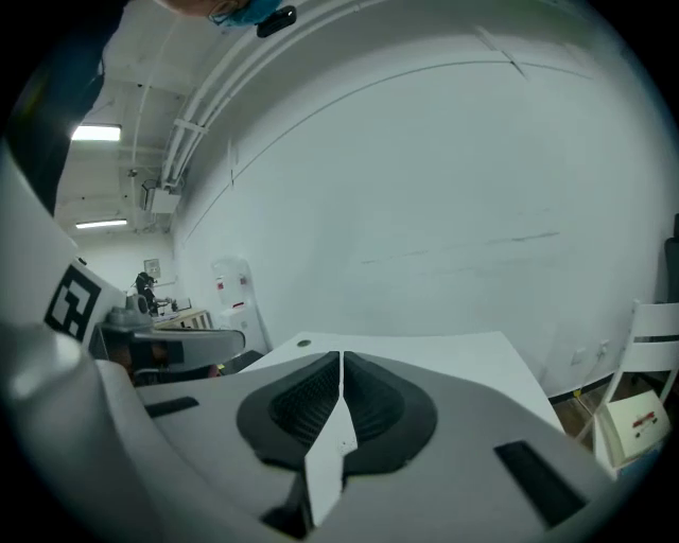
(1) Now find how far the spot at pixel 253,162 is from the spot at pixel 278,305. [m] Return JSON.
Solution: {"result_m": 1.3}
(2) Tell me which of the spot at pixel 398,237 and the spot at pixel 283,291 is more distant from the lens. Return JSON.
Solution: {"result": "spot at pixel 283,291"}
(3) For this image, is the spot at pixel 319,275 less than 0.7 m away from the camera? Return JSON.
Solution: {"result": false}
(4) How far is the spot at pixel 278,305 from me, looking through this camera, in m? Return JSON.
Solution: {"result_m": 1.3}
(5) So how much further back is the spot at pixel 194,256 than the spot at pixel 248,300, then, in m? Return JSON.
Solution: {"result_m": 0.9}
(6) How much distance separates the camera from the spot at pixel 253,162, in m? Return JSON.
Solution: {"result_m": 1.2}
